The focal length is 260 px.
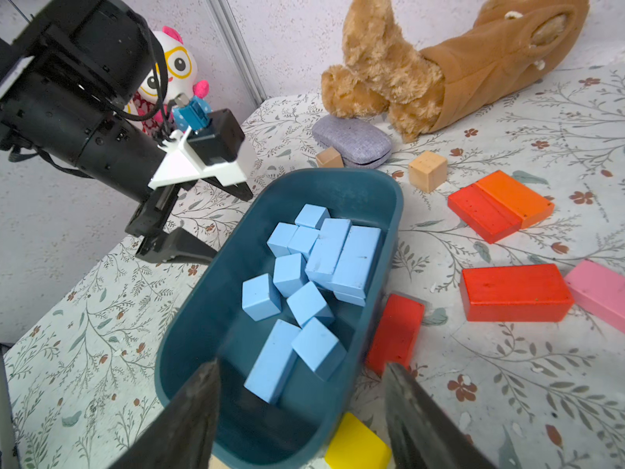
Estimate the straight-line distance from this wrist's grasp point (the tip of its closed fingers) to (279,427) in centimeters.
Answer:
14.5

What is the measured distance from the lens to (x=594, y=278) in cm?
19.5

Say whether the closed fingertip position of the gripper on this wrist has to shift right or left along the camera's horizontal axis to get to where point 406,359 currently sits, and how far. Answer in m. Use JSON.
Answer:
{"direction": "right", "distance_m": 0.074}

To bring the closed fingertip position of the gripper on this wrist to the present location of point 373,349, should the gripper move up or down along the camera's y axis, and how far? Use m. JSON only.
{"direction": "down", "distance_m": 0.036}

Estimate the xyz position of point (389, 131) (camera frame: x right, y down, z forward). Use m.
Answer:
(0.120, -0.152, 0.416)

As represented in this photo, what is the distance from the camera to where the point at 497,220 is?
24.8 cm

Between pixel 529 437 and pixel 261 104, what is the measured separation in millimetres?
783

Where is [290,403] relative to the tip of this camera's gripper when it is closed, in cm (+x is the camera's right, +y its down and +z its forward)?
(-1.5, 7.9, 11.8)

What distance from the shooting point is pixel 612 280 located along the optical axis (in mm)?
192

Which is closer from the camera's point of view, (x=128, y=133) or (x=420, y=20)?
(x=128, y=133)

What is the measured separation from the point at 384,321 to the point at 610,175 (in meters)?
0.249

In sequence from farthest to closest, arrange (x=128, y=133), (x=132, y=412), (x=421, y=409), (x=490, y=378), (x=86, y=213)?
1. (x=86, y=213)
2. (x=132, y=412)
3. (x=128, y=133)
4. (x=490, y=378)
5. (x=421, y=409)

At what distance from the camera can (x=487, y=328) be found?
0.692ft

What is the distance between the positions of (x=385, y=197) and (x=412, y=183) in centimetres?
8.2

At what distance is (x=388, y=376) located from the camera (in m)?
0.094

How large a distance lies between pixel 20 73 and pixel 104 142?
5.8 cm

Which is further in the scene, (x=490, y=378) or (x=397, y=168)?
(x=397, y=168)

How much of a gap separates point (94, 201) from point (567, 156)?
0.732 metres

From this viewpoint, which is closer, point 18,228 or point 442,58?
point 442,58

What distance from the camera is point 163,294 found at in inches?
14.02

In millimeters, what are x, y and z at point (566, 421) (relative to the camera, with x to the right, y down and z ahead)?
(154, 106, 168)

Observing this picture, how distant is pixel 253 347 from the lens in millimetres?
253

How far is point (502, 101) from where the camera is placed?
367 millimetres

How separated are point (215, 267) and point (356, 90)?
0.953ft

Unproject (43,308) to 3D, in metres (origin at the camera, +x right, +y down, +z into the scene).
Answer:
(-0.511, 0.130, 0.476)

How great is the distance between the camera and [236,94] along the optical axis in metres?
0.692

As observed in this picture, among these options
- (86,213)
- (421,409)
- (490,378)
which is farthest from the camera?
(86,213)
